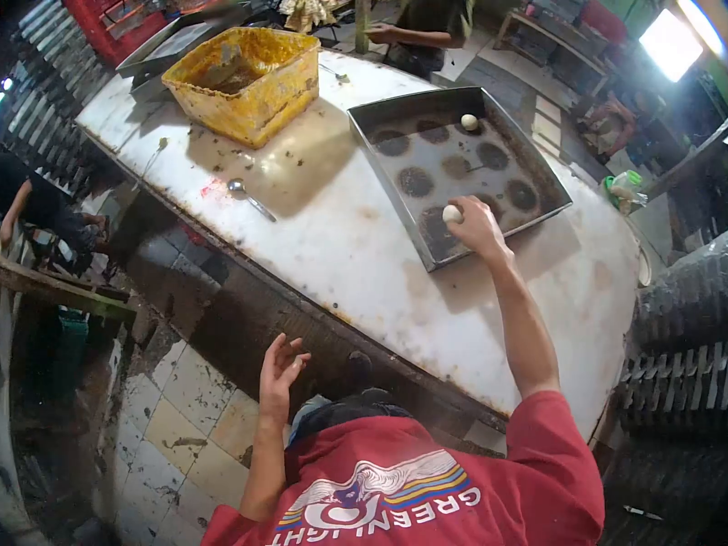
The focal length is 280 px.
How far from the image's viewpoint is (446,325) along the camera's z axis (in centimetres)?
51.4

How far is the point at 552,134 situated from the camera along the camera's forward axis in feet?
5.86

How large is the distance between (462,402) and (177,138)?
99.2cm

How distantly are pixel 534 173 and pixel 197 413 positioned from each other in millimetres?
1899

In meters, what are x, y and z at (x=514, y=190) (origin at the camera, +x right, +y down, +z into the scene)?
(0.366, -0.201, 0.589)

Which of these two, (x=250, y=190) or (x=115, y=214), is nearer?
(x=250, y=190)

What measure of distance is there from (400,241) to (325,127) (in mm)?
360

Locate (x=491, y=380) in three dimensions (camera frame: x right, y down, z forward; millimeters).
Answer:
(258, 214, 488)

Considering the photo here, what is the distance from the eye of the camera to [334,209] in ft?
1.86

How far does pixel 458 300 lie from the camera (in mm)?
525

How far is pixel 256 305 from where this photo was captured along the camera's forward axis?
54.57 inches

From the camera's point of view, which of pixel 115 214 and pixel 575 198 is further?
pixel 115 214

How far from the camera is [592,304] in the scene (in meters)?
0.52

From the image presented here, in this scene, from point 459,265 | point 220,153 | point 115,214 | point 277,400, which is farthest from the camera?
point 115,214

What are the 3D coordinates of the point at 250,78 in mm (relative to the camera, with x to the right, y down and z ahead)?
(-333, -588, 638)

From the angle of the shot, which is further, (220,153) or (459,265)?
(220,153)

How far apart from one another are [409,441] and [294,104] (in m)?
0.75

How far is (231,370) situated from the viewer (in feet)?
4.36

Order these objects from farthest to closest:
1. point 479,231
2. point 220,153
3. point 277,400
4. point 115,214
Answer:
1. point 115,214
2. point 220,153
3. point 479,231
4. point 277,400

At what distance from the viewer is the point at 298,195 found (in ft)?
1.88

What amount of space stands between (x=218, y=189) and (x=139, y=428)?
1.82 m

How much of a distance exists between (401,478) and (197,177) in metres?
0.73

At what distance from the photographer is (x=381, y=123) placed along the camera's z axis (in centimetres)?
62.8
